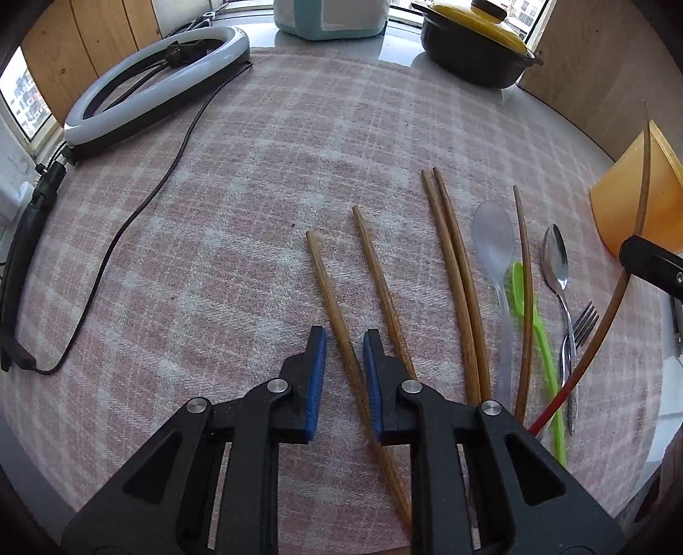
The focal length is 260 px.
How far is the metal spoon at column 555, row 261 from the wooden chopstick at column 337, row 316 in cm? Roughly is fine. 17 cm
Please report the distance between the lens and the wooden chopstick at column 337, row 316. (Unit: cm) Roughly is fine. 13 cm
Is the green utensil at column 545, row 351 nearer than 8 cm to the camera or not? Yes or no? no
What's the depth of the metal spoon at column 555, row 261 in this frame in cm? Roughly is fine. 15 cm
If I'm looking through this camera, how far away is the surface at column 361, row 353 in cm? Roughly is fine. 13 cm
